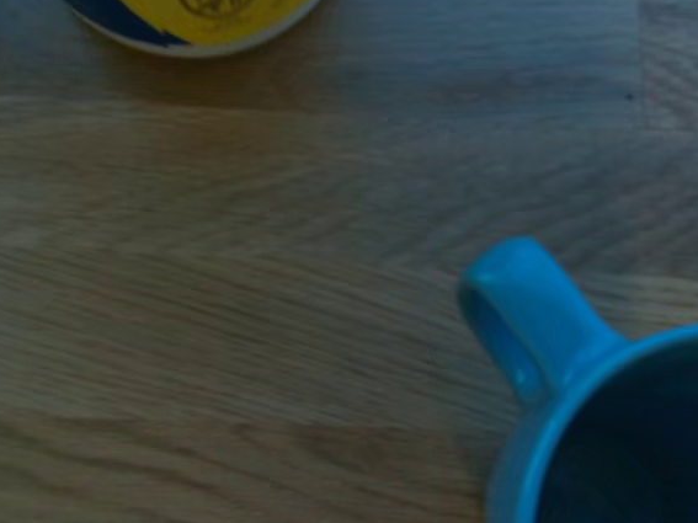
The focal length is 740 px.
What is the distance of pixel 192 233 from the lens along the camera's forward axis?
23.0 centimetres

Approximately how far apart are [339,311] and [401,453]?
4.6 centimetres

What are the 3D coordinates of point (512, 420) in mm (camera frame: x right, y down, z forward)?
(49, 48, 221)

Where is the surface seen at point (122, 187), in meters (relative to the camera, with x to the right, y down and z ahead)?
(-0.071, -0.023, 0.233)

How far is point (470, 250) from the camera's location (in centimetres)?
23.2

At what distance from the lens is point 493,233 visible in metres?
0.234

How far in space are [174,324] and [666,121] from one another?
0.563 feet

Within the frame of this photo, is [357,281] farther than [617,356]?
Yes

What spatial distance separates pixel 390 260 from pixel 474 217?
3.1 cm

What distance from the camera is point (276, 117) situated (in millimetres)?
240

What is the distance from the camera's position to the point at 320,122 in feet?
0.787

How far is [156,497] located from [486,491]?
95 mm

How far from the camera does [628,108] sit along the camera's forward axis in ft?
0.803

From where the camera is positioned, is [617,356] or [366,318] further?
[366,318]

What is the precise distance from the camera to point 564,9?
252mm

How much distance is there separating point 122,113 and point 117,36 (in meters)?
0.023

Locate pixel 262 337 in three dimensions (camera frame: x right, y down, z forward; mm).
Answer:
(-26, 23, 224)

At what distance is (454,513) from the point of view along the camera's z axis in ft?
0.706

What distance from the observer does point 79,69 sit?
0.240 metres

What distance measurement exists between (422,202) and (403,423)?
0.229ft

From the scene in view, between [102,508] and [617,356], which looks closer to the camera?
[617,356]
